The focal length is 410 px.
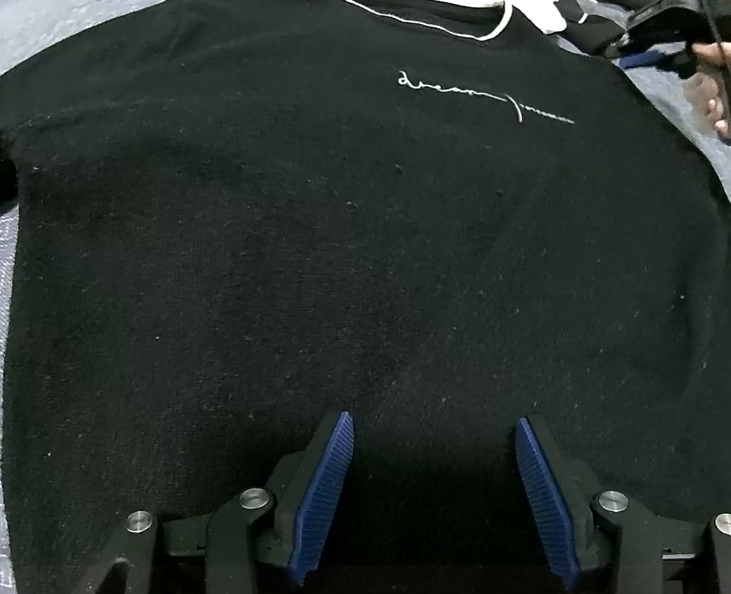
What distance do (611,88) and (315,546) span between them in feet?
1.24

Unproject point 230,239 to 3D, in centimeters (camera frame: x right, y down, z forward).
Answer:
(-4.3, -1.8, 12.5)

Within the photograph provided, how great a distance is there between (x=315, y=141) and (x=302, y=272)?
0.06 metres

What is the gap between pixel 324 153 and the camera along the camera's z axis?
15.3cm

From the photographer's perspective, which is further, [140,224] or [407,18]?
[407,18]

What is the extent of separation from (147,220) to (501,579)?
0.516ft

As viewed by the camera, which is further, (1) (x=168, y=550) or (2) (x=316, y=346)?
(2) (x=316, y=346)

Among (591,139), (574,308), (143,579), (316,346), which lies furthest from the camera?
(591,139)

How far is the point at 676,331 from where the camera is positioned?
0.14 m

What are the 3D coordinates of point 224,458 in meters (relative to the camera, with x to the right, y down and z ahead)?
(-0.039, 0.041, 0.097)

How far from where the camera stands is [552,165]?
0.19 meters

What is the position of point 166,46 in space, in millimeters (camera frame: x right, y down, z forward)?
(-120, -141, 181)

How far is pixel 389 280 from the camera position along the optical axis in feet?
0.43

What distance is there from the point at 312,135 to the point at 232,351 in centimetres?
9.4

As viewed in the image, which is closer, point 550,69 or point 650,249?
point 650,249

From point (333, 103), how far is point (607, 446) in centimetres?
18.1

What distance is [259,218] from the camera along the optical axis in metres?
0.13

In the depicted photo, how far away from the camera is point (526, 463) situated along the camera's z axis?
93 mm

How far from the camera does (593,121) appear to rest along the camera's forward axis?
0.23 meters

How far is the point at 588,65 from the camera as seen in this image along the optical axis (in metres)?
0.29

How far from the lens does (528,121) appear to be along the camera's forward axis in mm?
206

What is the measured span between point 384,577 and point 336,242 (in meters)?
0.10

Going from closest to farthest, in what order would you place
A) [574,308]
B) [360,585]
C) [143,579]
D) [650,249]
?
1. [143,579]
2. [360,585]
3. [574,308]
4. [650,249]
